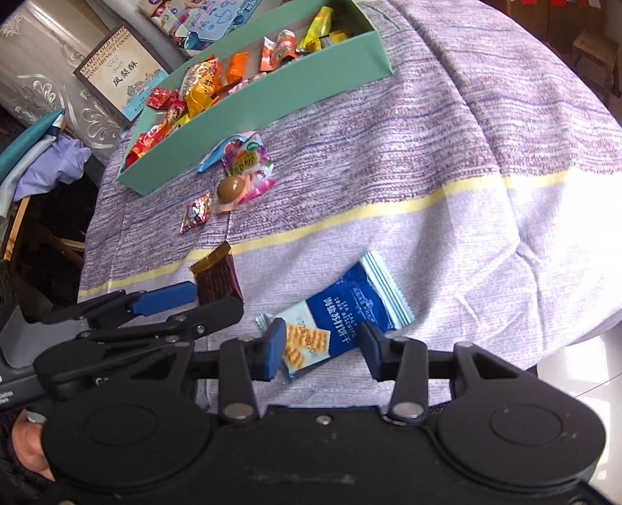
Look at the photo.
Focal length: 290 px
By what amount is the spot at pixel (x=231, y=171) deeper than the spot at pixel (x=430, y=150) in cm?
approximately 7.9 centimeters

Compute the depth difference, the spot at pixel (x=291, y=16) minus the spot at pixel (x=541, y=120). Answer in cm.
approximately 16.9 centimeters

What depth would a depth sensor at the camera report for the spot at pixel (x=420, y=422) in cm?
approximately 5.2 centimeters

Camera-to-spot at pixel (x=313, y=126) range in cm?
approximately 26.6 centimeters

